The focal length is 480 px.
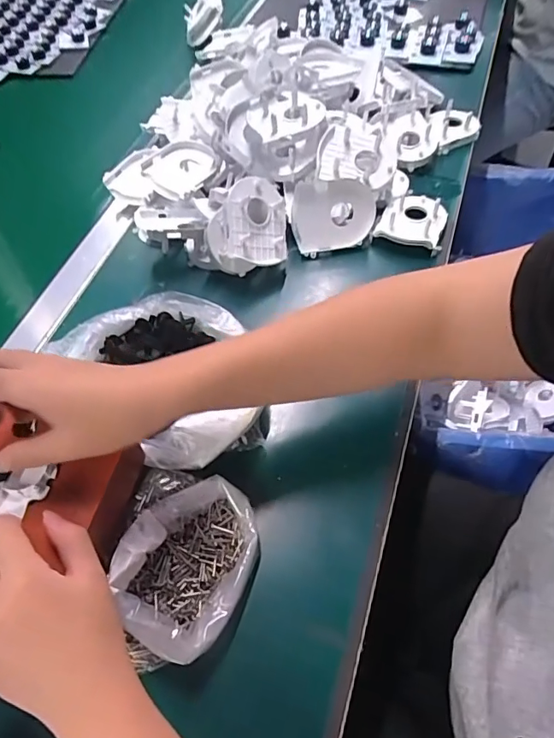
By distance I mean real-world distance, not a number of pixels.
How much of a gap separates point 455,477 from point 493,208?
1.752 feet

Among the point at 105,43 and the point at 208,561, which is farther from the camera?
the point at 105,43

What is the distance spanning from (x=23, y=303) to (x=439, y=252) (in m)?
0.875

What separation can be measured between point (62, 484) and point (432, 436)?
42.5 centimetres

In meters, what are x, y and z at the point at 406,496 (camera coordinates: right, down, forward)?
(0.145, 0.148, 0.543)

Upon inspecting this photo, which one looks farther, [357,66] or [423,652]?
[357,66]

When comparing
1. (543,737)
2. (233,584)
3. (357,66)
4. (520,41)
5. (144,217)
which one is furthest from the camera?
(520,41)

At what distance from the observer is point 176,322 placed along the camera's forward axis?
448 mm

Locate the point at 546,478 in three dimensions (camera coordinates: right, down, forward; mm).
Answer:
(153, 65, 282)

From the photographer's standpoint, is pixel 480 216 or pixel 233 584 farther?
pixel 480 216

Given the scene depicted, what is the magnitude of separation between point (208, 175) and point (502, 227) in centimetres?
56.5

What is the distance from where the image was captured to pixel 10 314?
102.9 cm

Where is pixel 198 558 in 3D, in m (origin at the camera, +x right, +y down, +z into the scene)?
(-0.058, 0.139, 0.333)

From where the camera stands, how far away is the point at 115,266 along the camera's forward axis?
1.702 feet

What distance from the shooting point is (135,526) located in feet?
1.040

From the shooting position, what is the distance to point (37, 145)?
85.8 centimetres

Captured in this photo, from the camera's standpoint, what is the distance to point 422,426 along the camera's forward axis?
57.9cm

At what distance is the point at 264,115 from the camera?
55.5 cm

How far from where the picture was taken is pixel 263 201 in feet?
1.632

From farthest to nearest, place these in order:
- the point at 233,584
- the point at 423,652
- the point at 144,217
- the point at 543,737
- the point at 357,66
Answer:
the point at 357,66
the point at 144,217
the point at 423,652
the point at 233,584
the point at 543,737

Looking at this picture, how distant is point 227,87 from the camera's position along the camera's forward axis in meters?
0.636

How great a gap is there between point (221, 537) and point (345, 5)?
33.49 inches

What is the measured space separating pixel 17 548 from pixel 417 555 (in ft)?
1.335
